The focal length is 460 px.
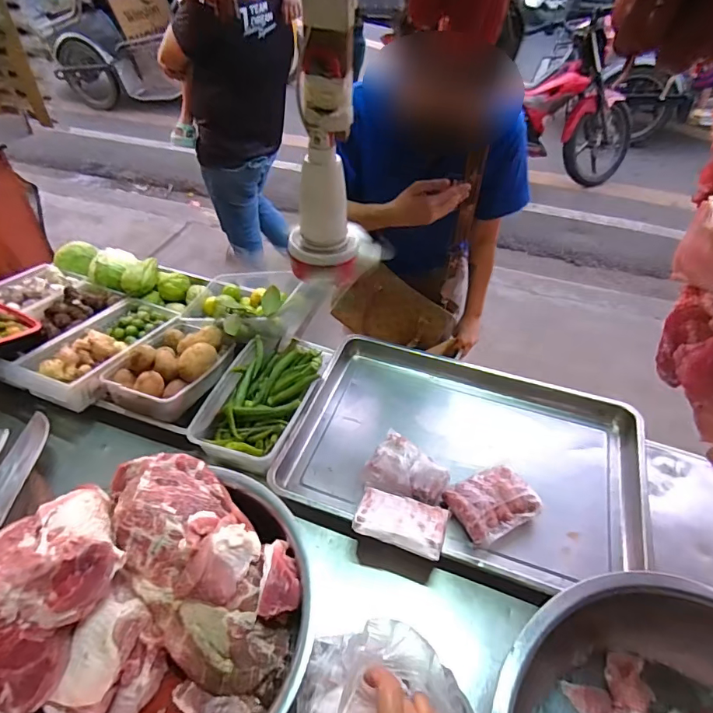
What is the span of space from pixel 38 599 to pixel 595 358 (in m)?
2.294

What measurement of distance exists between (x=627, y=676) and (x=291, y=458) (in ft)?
1.802

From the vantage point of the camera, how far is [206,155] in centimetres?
157.9

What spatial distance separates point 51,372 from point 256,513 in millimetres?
440

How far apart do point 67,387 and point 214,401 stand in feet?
0.765

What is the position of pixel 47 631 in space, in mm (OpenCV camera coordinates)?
(-332, 296, 490)

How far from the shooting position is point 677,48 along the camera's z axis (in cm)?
32.0

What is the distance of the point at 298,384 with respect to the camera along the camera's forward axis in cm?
82.9

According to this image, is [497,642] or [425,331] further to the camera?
[425,331]

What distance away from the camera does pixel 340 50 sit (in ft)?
1.320

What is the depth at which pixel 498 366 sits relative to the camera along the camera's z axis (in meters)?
2.077

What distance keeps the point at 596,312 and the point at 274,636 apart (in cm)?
211.9

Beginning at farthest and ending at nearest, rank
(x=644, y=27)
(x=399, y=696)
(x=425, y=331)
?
(x=425, y=331)
(x=399, y=696)
(x=644, y=27)

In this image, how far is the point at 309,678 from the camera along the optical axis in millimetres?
512

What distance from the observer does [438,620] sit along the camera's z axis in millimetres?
629

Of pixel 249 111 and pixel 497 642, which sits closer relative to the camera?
pixel 497 642

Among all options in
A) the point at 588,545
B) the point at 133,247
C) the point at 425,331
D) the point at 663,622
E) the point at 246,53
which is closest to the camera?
the point at 663,622

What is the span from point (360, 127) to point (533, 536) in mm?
744

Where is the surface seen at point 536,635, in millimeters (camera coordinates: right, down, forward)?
(203, 314, 512)

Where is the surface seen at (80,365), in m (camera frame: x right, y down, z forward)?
(-0.485, 0.015, 0.804)

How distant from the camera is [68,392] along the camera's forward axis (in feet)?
2.446

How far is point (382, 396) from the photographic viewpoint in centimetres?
91.8
